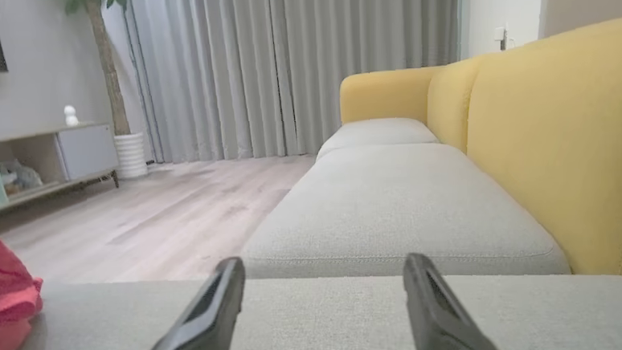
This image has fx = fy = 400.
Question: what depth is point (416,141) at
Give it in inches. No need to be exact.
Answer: Its depth is about 69in.

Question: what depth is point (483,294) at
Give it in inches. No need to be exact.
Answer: Its depth is about 16in.

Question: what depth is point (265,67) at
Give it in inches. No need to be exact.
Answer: Its depth is about 150in.

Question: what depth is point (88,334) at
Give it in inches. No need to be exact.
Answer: Its depth is about 15in.

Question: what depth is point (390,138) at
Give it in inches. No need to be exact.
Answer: Its depth is about 74in.

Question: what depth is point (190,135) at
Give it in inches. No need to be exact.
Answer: Its depth is about 159in.

